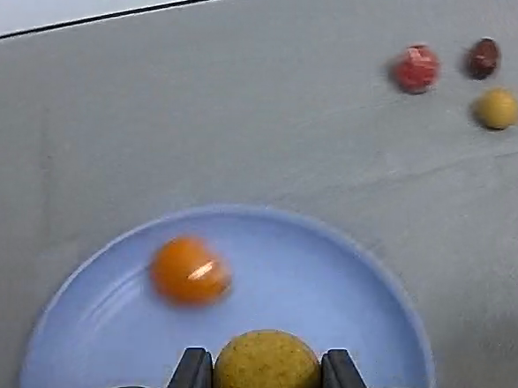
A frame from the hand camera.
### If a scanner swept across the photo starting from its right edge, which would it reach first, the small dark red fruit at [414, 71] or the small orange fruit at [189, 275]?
The small dark red fruit

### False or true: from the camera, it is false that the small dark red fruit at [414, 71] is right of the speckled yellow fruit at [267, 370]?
False

